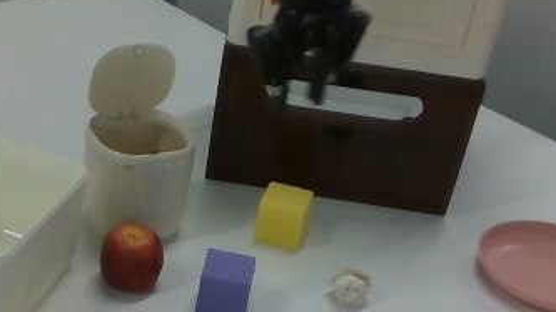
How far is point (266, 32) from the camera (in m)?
1.000
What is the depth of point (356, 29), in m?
1.045
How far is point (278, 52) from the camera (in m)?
1.042
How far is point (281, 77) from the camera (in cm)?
103.9
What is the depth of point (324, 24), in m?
1.020
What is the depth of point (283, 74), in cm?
103.7
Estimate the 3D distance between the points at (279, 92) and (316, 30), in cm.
7.5
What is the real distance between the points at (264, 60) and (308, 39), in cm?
4.8
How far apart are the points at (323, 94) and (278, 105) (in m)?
0.054
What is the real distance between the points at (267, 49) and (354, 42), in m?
0.110
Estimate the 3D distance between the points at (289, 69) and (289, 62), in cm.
0.9
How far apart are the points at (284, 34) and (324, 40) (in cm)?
5.3
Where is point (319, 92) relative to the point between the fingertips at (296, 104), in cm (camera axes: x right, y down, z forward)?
2.4, -1.2, -0.6
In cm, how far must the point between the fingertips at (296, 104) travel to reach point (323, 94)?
3.0
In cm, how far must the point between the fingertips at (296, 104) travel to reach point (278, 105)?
3.1
